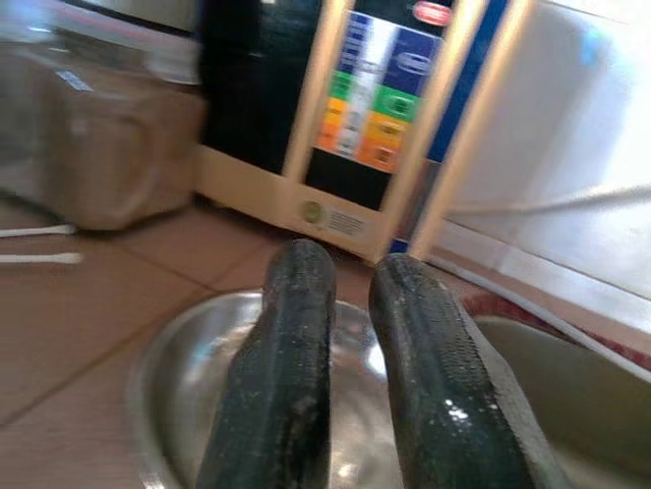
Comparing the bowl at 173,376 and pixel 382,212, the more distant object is pixel 382,212.
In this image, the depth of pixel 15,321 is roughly 21 centimeters.
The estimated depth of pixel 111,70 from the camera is 25 centimeters.
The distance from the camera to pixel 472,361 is 6 centimeters.
